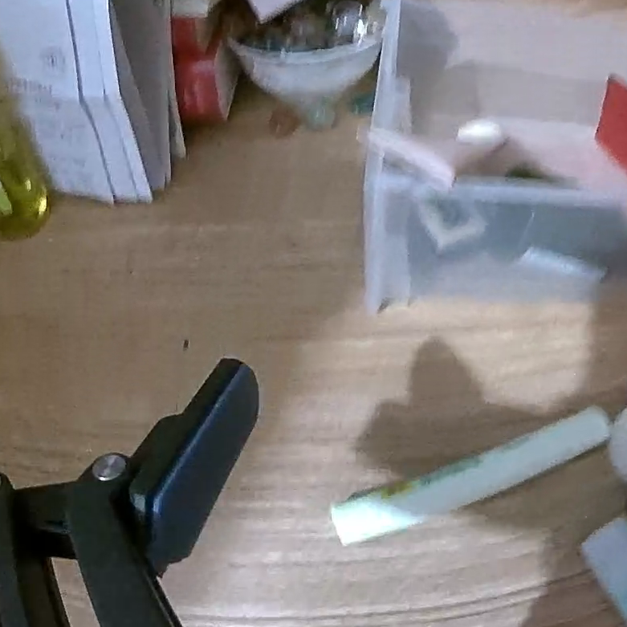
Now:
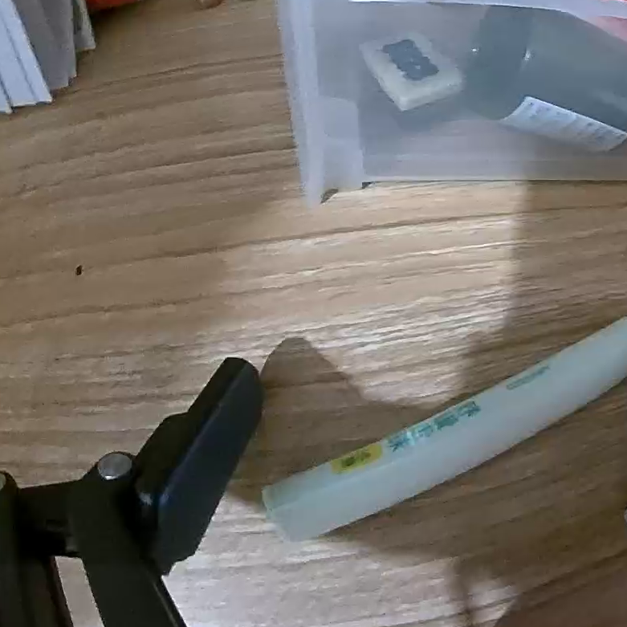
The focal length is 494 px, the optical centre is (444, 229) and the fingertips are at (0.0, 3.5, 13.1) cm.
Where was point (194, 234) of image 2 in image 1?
[278, 327]
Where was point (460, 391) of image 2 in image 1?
[470, 450]
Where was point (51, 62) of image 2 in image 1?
[153, 168]
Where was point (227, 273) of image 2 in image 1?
[303, 358]
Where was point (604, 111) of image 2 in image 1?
[590, 256]
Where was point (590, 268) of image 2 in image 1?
[573, 368]
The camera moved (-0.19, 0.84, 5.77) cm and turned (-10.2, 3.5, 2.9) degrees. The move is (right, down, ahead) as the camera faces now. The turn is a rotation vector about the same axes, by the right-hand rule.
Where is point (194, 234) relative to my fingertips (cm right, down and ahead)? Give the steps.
Same point in image 1: (278, 327)
Lens distortion: too large to triangulate
Depth by eye ≈ 14.2 cm
Right of the camera ≈ -7.9 cm
Down from the camera ≈ 0.2 cm
Offset = (right, down, depth) - fingertips = (-7.9, 0.2, 14.2) - (0.0, 3.5, 13.1) = (-7.9, -3.3, 1.1) cm
Between the fingers? no
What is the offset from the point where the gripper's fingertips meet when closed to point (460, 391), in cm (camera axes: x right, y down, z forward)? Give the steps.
Same point in image 1: (470, 450)
Lens distortion: too large to triangulate
Depth by eye ≈ 12.7 cm
Right of the camera = (x - centre x) · depth / focal length = (460 - 444) · 12.7 / 494 = 0.4 cm
Down from the camera = (y - centre y) · depth / focal length = (391 - 229) · 12.7 / 494 = 4.2 cm
Offset = (right, down, depth) - fingertips = (0.4, 4.2, 12.7) - (0.0, 3.5, 13.1) = (0.4, 0.7, -0.4) cm
Between the fingers? yes
